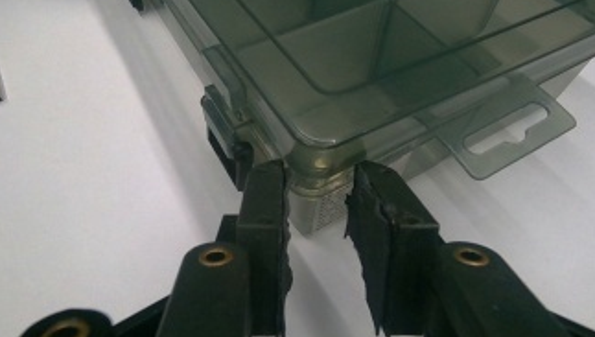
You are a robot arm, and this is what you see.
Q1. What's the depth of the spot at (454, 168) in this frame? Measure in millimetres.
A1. 153 millimetres

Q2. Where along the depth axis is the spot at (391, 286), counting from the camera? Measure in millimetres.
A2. 74 millimetres

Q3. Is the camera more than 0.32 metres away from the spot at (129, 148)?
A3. No

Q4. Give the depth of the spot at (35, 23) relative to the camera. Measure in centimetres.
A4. 19 centimetres

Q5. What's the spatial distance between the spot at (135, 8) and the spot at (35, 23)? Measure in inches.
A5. 2 inches

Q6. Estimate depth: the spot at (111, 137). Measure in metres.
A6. 0.15 metres

